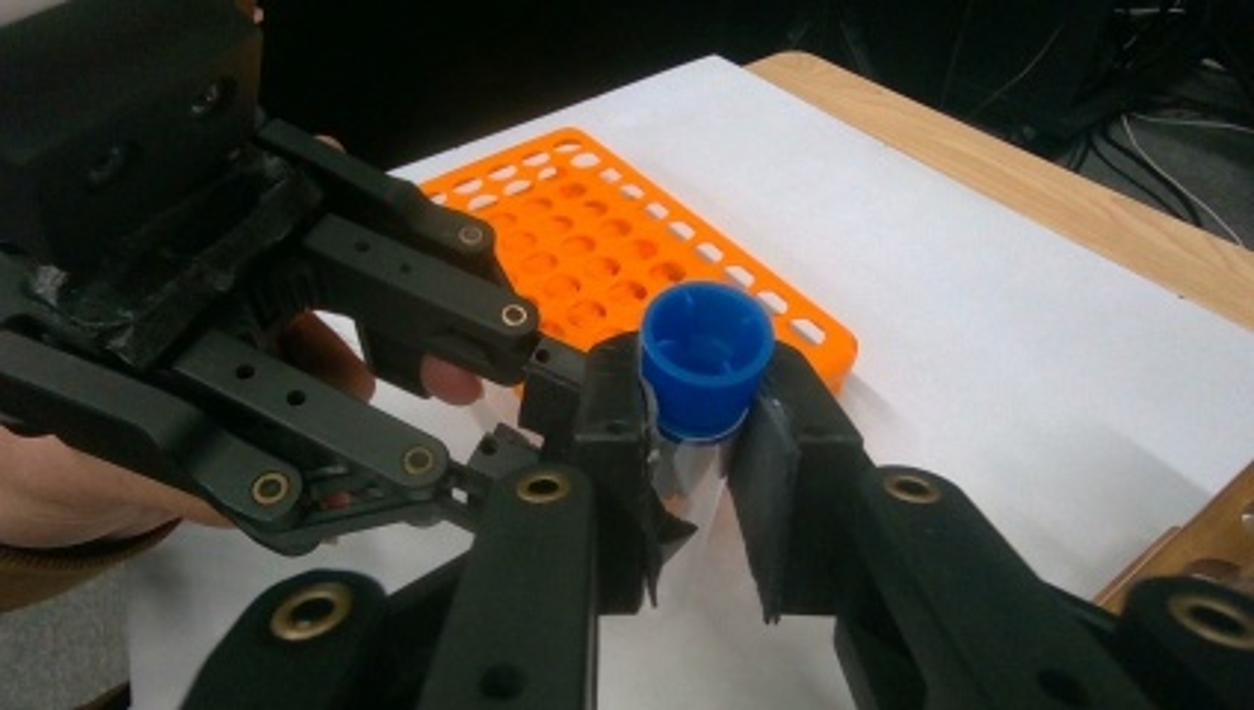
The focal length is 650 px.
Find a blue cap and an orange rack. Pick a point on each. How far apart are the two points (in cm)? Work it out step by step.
Blue cap: pixel (708, 332), depth ≈ 7.6 cm
Orange rack: pixel (598, 238), depth ≈ 32.7 cm
Difference across the image ≈ 6.1 cm
Depth difference = 32.7 − 7.6 = 25.1 cm
Straight-line distance = √(difference across the image² + depth difference²) = √(6.1² + 25.1²) = 25.8 cm
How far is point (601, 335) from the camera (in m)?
0.282
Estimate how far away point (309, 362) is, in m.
0.166
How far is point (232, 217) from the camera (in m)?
0.124
